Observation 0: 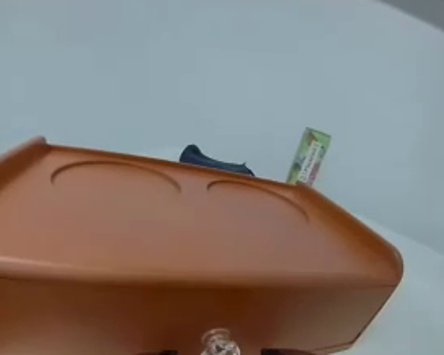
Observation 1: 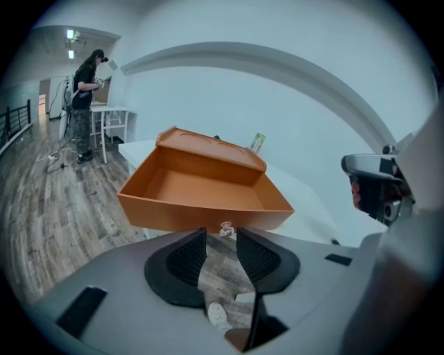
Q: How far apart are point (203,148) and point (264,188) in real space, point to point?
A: 159 mm.
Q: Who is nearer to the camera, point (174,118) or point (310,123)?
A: Point (310,123).
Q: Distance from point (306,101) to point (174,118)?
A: 1183 mm.
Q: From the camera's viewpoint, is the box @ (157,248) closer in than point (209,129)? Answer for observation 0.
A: Yes.
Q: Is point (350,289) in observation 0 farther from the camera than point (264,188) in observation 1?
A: No.
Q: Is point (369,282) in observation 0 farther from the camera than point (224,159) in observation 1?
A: No.
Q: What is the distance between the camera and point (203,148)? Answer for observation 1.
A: 209 mm.
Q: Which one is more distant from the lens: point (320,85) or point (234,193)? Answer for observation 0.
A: Point (320,85).
